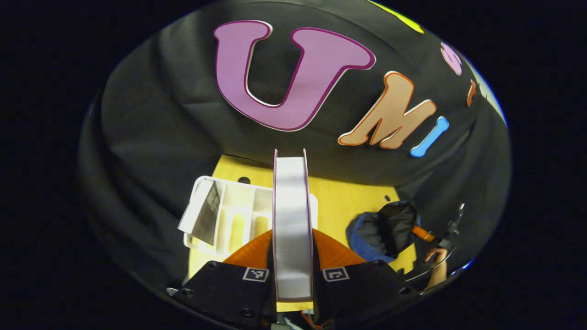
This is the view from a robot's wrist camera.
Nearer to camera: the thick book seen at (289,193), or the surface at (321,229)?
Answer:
the thick book seen at (289,193)
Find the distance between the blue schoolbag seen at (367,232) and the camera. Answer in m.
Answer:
0.553 metres
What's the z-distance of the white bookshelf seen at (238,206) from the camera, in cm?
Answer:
48.4 centimetres
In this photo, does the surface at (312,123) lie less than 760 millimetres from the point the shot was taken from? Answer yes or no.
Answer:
yes
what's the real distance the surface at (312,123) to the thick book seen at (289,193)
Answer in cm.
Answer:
31.3 centimetres
